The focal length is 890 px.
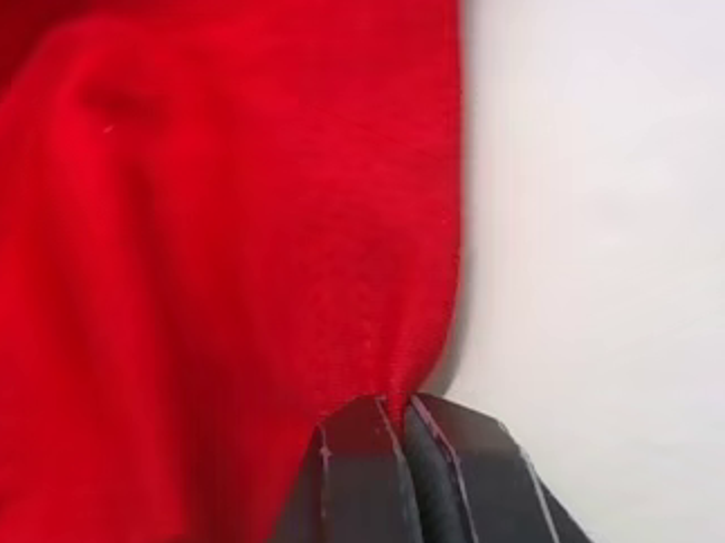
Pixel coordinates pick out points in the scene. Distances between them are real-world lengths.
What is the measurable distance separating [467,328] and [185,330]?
0.118 ft

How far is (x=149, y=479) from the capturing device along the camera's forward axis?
0.094 m

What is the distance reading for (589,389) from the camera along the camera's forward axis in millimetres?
108

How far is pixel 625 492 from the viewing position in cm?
10.0

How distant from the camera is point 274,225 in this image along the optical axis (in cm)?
11.5

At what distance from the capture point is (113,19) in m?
0.144

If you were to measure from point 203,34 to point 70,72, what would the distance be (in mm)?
21

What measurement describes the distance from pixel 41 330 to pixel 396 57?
0.062 meters

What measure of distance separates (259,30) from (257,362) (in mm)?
58

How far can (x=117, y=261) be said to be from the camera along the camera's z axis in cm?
11.1

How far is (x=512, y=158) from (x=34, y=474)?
0.255 ft

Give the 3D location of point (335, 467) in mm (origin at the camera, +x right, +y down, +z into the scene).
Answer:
(-2, 16, 72)

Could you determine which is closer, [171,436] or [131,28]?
[171,436]

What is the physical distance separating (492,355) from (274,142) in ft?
0.137

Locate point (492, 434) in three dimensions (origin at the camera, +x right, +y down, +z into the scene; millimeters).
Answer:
(12, 15, 80)

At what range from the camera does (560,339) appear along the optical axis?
0.113 m

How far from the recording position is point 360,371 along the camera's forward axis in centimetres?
10.2

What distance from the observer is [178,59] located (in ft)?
0.451

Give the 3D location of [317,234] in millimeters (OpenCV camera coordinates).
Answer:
(-6, -5, 112)
